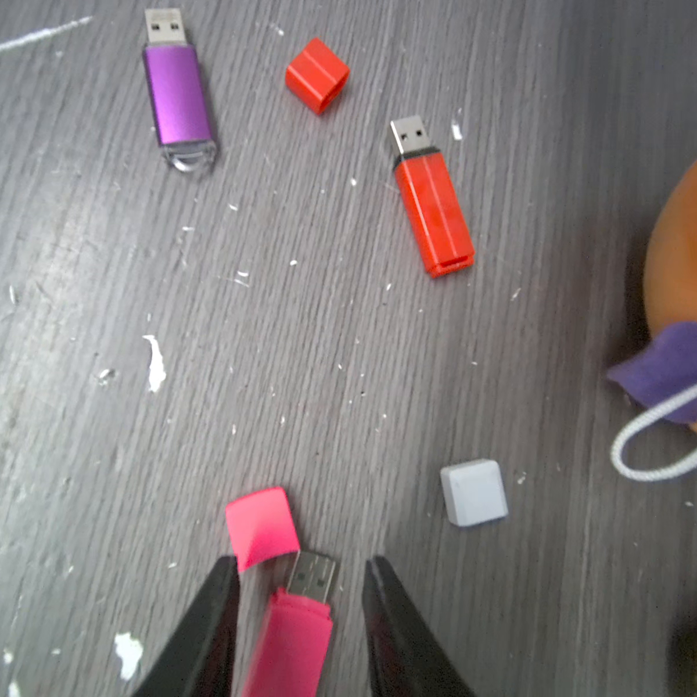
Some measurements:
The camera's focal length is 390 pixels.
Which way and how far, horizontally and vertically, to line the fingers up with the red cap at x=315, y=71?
Right by 0.001 m / up by 0.108 m.
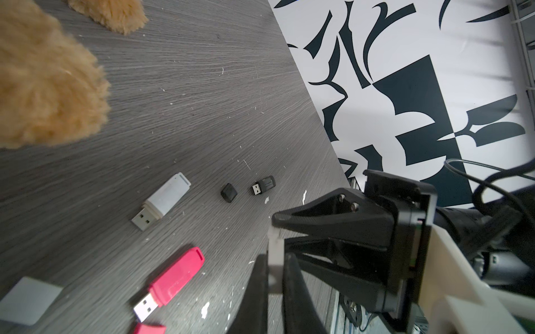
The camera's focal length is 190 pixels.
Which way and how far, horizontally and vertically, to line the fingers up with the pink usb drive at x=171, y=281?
Left by 0.078 m / down by 0.055 m.
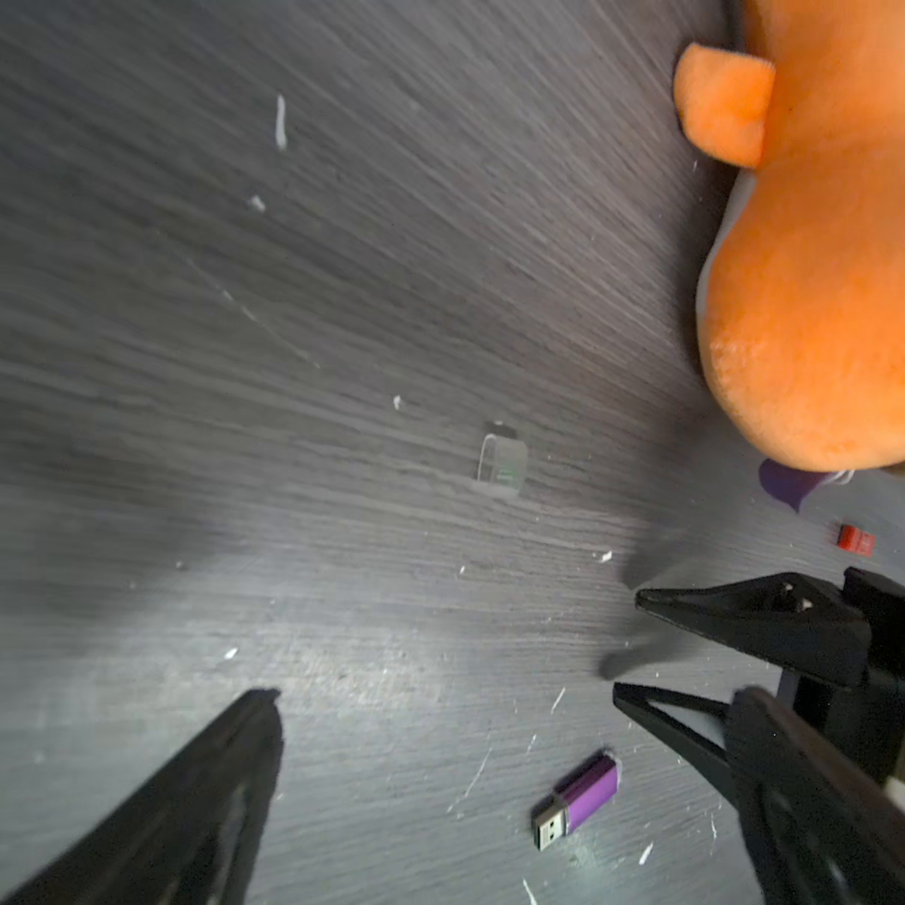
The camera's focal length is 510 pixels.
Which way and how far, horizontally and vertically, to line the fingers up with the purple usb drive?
Right by 0.040 m / down by 0.134 m.
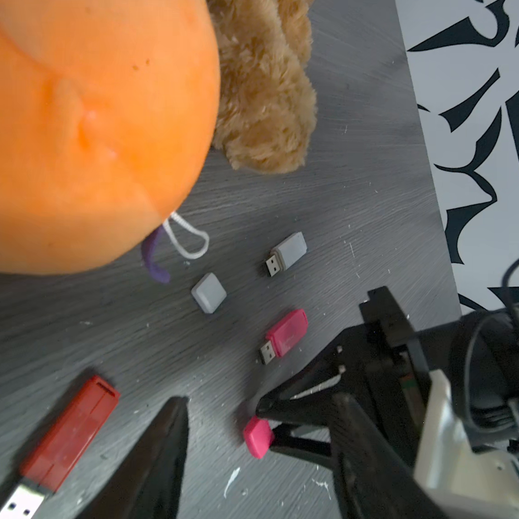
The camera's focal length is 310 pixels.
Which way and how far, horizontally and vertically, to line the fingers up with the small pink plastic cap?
Right by 0.001 m / down by 0.094 m.
